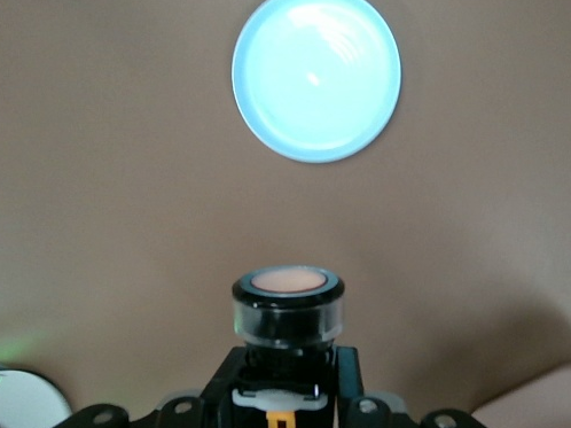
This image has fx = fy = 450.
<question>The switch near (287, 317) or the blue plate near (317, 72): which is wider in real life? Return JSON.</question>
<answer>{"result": "blue plate"}</answer>
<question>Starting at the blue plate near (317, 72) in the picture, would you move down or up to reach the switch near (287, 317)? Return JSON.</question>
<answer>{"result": "down"}</answer>
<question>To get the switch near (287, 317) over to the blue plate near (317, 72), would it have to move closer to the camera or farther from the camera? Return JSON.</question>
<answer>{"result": "farther"}</answer>
